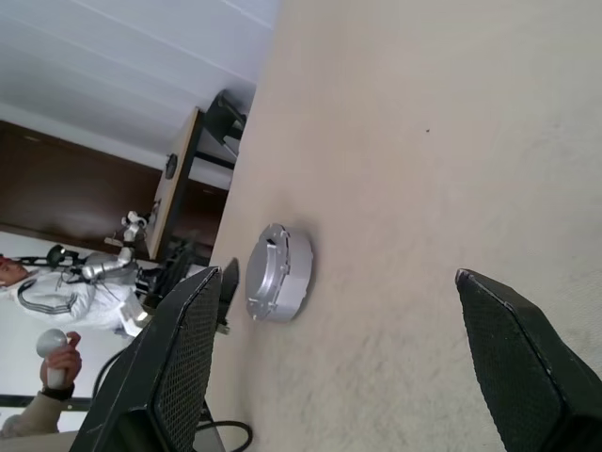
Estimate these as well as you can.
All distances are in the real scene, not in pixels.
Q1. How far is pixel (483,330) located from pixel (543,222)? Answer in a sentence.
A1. The segment joining pixel (483,330) and pixel (543,222) has a length of 9.1 cm.

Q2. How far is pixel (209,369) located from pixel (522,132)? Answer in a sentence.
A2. The segment joining pixel (209,369) and pixel (522,132) has a length of 17.2 cm.

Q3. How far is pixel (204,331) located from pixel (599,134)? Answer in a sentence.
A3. The segment joining pixel (204,331) and pixel (599,134) has a length of 16.4 cm.

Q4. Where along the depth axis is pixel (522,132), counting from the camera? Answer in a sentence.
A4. Seen from the camera, pixel (522,132) lies at a depth of 17.3 cm.

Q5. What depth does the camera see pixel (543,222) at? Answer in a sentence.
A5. From the viewpoint of this photo, pixel (543,222) is 15.5 cm away.

